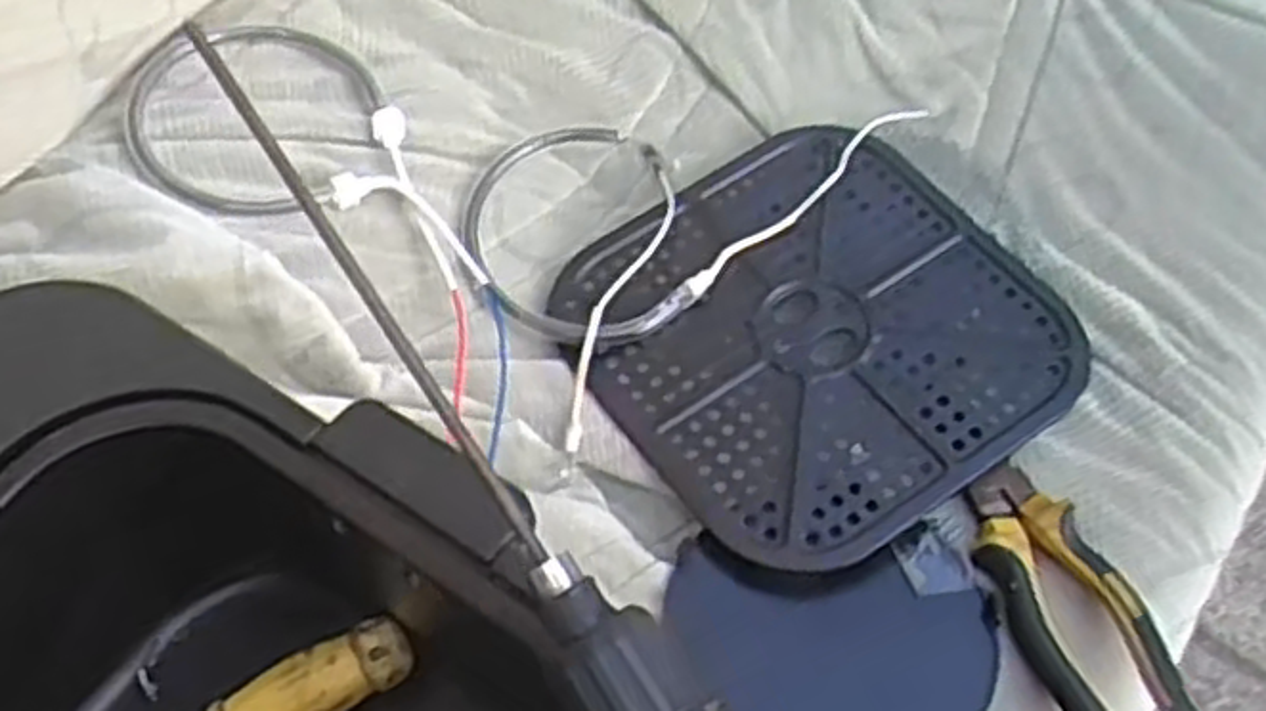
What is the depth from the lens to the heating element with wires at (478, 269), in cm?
66.1
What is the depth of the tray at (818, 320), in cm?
64.0
